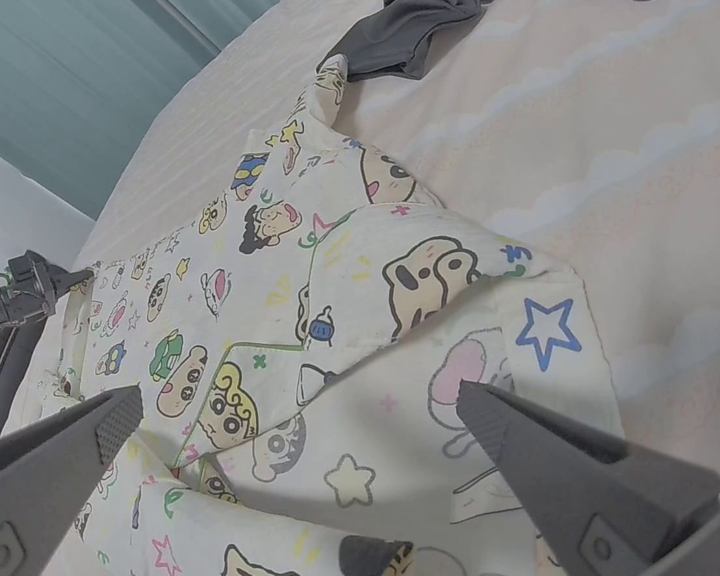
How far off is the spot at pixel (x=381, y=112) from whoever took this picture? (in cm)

The depth is 23.3 cm.

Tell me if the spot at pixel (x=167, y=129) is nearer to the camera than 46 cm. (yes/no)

no

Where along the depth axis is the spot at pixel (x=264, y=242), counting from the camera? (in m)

0.229 m.

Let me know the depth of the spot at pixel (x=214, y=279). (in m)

0.263 m from the camera.

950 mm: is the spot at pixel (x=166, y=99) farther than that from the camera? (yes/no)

yes

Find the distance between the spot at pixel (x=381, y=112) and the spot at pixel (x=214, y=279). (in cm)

Straight line: 19.0 cm.

